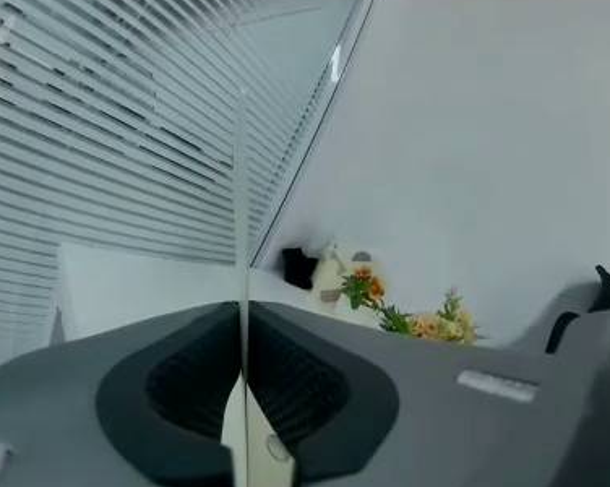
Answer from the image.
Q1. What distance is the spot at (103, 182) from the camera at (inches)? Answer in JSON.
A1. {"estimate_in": 11.6}

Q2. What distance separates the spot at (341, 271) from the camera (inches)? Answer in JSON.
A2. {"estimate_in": 28.1}

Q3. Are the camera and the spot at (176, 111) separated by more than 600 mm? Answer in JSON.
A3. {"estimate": false}

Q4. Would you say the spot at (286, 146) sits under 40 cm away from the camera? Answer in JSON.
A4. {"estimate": false}

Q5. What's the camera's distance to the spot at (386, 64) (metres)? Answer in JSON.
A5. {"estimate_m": 0.747}

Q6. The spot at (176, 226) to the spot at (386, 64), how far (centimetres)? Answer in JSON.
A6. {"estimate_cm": 89.5}

